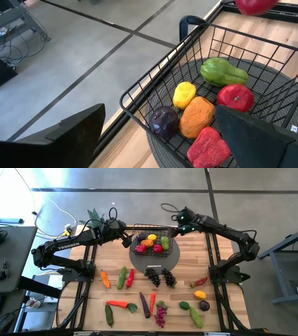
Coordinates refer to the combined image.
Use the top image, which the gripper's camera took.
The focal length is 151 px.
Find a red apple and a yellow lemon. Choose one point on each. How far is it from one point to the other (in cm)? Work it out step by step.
Red apple: at (235, 97), depth: about 30.0 cm
Yellow lemon: at (184, 93), depth: about 34.2 cm
Gap in the image plane: about 9.3 cm
Depth gap = 34.2 - 30.0 = 4.2 cm
Distance = sqrt(gap in the image plane^2 + depth gap^2) = sqrt(9.3^2 + 4.2^2) = 10.2 cm
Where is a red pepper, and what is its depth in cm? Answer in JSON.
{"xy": [208, 147], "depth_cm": 25.9}
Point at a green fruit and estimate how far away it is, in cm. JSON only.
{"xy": [222, 72], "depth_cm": 34.1}
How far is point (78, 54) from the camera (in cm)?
204.0
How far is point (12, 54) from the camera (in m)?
2.377
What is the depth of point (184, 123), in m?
0.295
